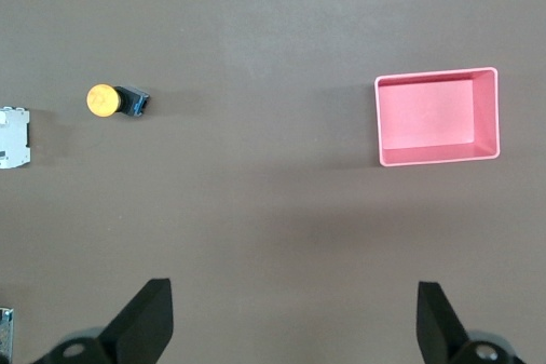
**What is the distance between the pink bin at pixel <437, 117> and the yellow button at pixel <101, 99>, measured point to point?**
Around 42.5 cm.

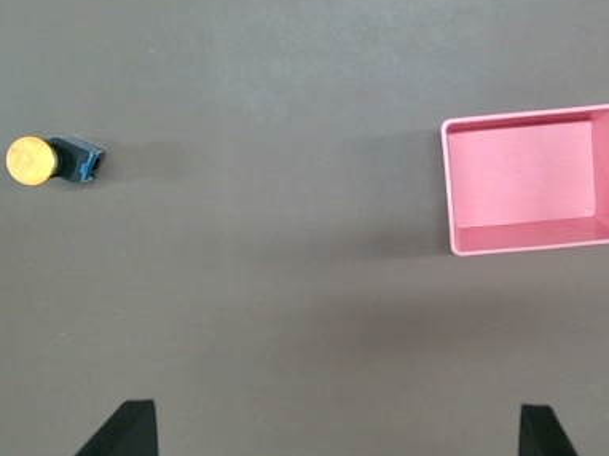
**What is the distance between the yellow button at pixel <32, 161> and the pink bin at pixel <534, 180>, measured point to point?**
Around 41.8 cm.

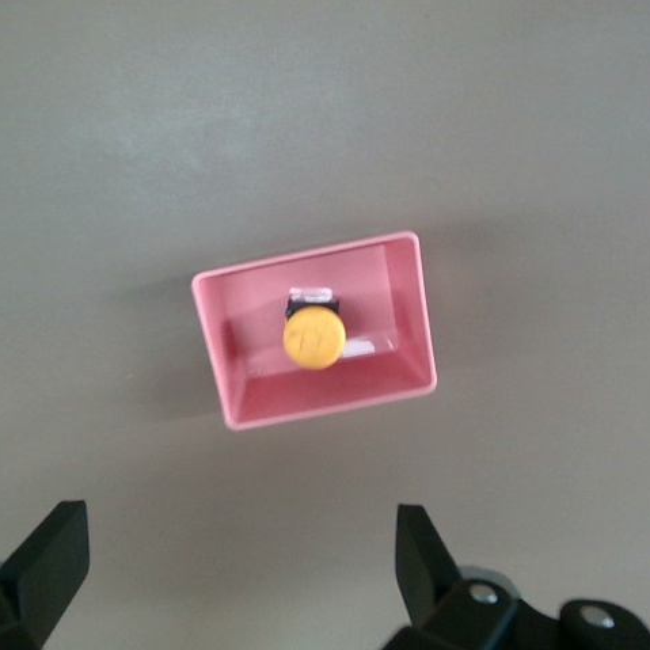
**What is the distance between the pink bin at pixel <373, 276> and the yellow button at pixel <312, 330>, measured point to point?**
Around 10.0 cm.

